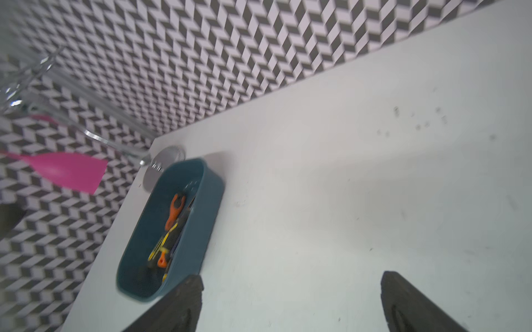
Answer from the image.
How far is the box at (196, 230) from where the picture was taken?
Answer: From the viewpoint of this photo, the box at (196, 230) is 32.8 centimetres away.
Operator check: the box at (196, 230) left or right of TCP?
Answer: Relative to my fingers, the box at (196, 230) is on my left.
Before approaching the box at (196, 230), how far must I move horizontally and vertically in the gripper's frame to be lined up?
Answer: The sideways and vertical offset from the gripper's axis to the box at (196, 230) is 15.1 centimetres left and 14.4 centimetres down.
